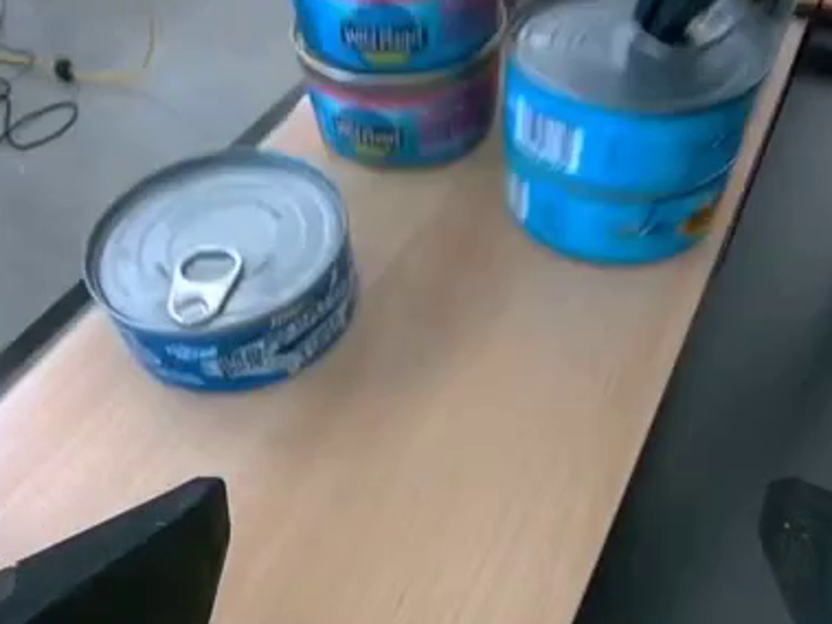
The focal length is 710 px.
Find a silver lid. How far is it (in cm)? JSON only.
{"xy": [587, 53], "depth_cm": 22.8}
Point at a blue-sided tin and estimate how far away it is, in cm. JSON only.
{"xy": [220, 264], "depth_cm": 22.6}
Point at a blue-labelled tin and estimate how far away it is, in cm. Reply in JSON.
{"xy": [626, 104], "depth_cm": 21.4}
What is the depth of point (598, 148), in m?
0.224
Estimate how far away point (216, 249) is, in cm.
22.8
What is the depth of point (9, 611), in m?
0.064
